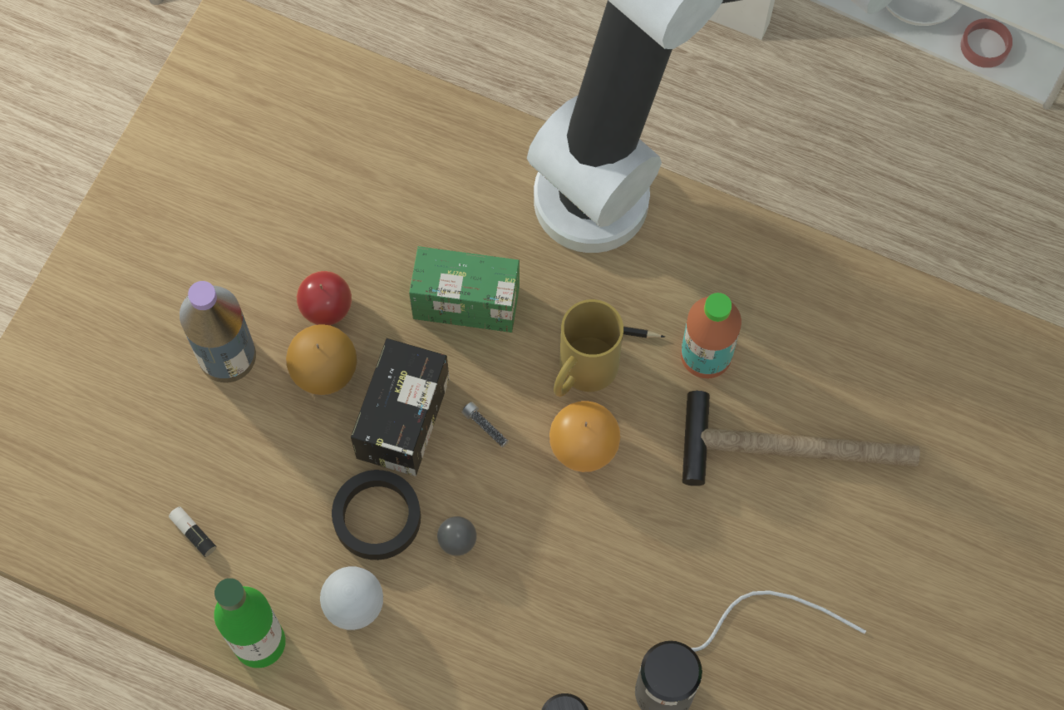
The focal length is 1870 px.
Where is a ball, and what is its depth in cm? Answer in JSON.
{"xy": [352, 598], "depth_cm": 207.3}
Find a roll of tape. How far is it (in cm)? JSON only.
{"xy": [366, 483], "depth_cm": 217.4}
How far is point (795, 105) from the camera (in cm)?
344.8
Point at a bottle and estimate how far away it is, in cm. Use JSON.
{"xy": [711, 336], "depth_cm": 213.6}
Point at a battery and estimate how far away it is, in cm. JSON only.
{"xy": [192, 531], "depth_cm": 215.4}
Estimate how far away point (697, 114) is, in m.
3.440
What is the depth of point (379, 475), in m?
2.173
